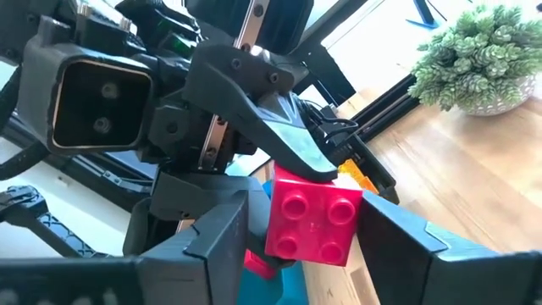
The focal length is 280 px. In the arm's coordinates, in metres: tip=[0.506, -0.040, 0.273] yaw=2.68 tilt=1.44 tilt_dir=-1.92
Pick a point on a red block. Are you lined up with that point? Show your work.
Red block: at (315, 207)
Where the gripper would land if lowered straight down: (302, 199)
Offset right in the picture: about 0.005 m
Offset up in the picture: about -0.011 m
Picture right, in the arm's axes = (cos(yaw), sin(yaw)) = (cos(2.68), sin(2.68)) = (-0.895, 0.445)
Picture up, in the arm's axes = (-sin(yaw), cos(yaw)) = (-0.445, -0.895)
Move = offset right * picture right + offset up * picture up = 0.005 * (-0.895, 0.445) + (-0.011) * (-0.445, -0.895) = (0.000, 0.012) m
Target = tip + move = (0.506, -0.040) + (0.000, 0.012) = (0.506, -0.028) m
Length of the move = sqrt(0.000^2 + 0.012^2) = 0.012 m
Lined up (within 0.02 m)? 0.012 < 0.02, so yes
